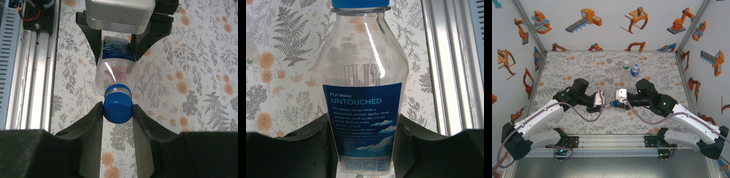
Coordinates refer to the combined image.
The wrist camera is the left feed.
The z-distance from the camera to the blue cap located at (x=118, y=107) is 13.6 centimetres.
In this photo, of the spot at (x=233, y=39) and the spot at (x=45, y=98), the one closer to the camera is the spot at (x=45, y=98).
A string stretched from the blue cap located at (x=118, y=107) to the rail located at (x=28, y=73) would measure 32.4 centimetres.
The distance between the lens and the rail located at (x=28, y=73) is 36.6 centimetres.
